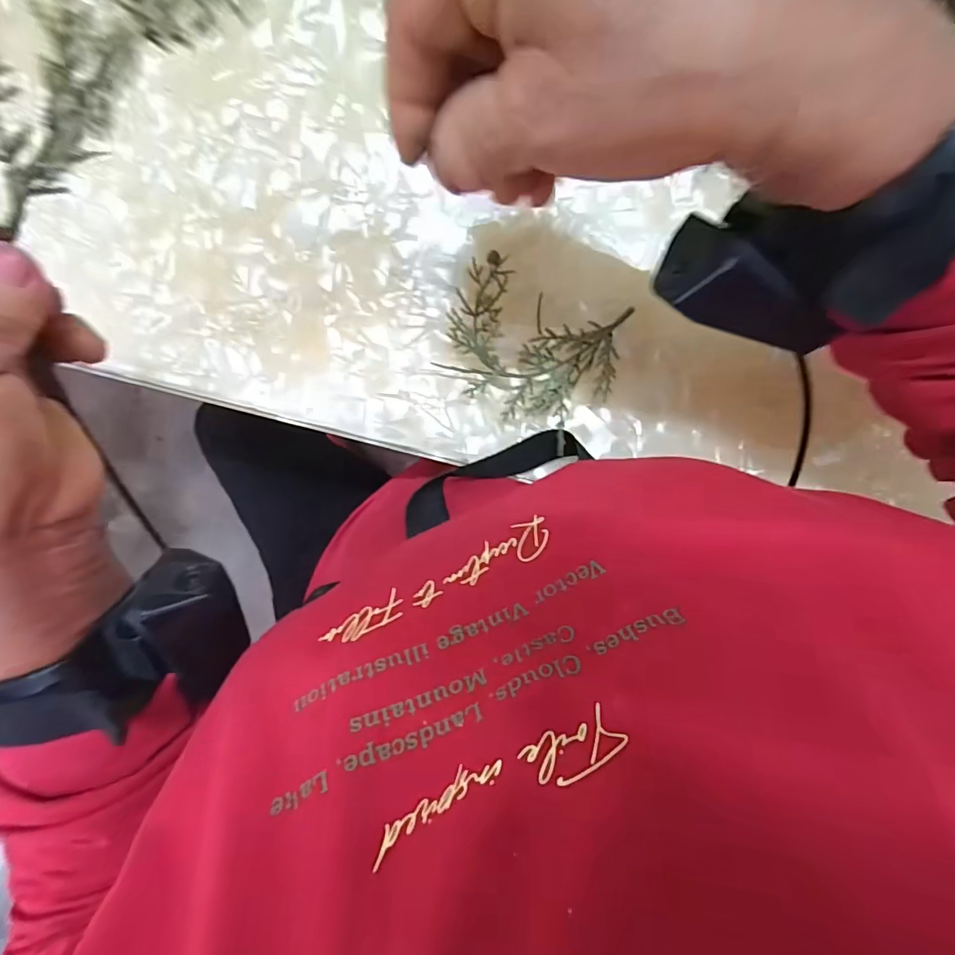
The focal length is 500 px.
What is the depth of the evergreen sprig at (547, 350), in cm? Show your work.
Opposite edges: (448, 313), (613, 381)
Actual span ≈ 9.3 cm
Span in pixels = √((613 - 448)² + (381 - 313)²) = 178 px
Depth = focal length × actual span / span in pixels = 500 × 9.3 / 178 = 26.1 cm
